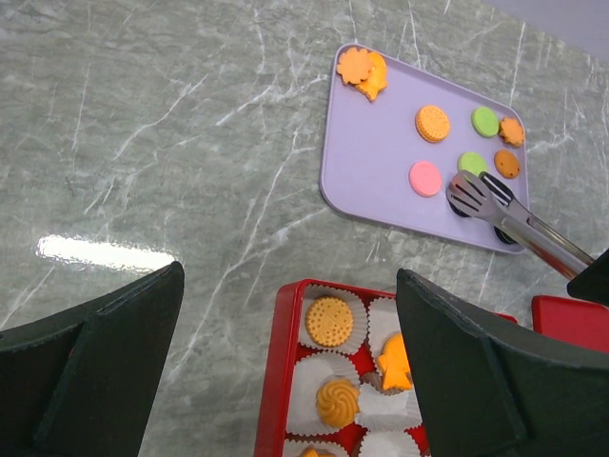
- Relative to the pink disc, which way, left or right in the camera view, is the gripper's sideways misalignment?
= left
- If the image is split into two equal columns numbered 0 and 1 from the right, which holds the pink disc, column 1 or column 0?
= column 0
